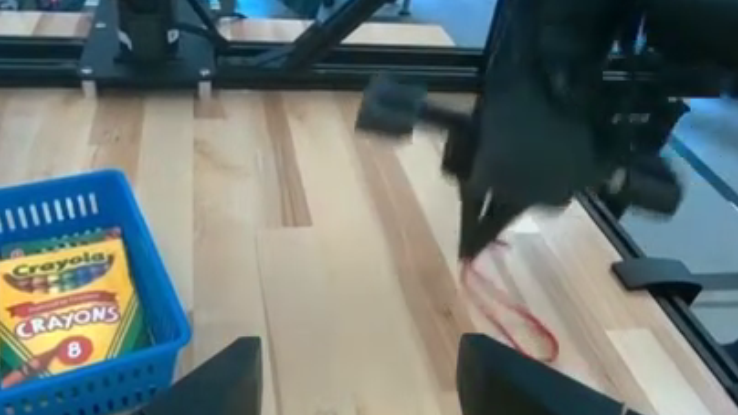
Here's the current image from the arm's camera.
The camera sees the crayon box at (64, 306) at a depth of 29.9 centimetres.
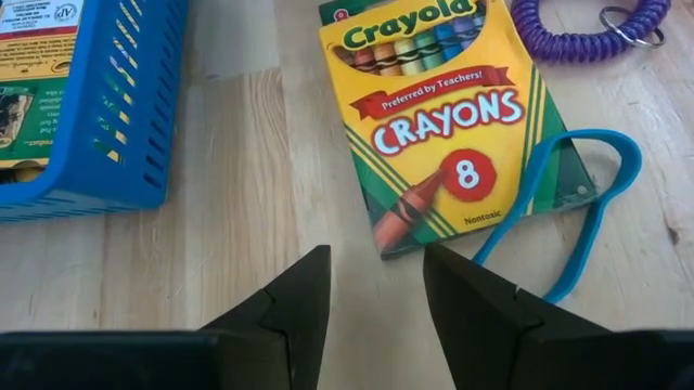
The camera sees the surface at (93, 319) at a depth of 12.9 centimetres.
